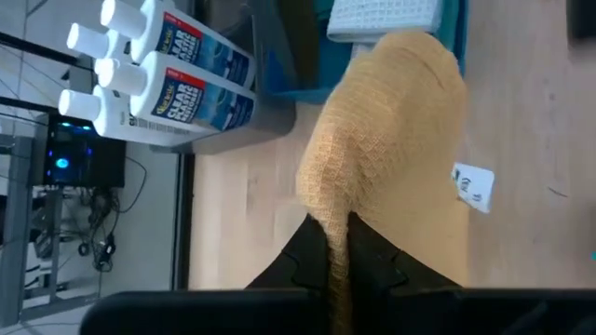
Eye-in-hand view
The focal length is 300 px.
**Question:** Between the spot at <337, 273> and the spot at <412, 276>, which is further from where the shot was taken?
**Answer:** the spot at <337, 273>

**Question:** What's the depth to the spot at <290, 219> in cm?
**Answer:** 36.1 cm

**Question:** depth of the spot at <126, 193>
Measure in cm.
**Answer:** 218.8 cm

